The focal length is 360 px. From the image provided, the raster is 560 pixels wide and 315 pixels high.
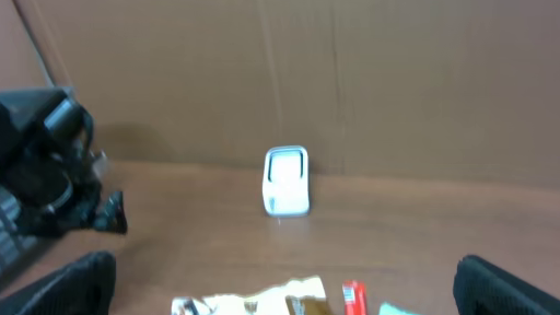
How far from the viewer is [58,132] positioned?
44.3 cm

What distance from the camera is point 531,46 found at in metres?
0.556

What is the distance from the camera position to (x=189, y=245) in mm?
694

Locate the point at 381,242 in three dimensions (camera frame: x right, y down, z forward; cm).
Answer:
(17.6, 14.7, 61.9)

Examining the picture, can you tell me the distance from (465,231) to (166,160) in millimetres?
774

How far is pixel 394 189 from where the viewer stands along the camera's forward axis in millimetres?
740

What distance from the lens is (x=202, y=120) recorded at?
35.31 inches

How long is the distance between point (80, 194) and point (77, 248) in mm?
314

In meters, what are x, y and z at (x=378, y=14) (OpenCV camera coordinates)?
(0.177, -0.255, 0.618)

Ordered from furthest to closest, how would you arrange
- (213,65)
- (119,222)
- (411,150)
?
1. (213,65)
2. (411,150)
3. (119,222)

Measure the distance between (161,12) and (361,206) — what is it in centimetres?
60.4

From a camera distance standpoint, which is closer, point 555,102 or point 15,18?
point 555,102

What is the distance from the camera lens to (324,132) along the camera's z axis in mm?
782

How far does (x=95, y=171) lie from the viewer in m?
0.550

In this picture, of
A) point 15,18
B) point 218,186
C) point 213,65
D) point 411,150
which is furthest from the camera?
point 15,18

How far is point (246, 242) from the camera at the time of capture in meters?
0.674

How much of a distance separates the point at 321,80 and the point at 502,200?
1.364 feet

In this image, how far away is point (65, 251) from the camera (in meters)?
0.738

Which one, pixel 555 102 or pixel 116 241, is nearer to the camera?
pixel 555 102

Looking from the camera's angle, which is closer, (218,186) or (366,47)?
(366,47)

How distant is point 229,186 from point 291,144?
0.178 meters

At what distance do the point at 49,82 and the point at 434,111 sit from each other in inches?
40.97

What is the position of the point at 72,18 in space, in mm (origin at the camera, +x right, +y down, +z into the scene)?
(-523, -353, 886)
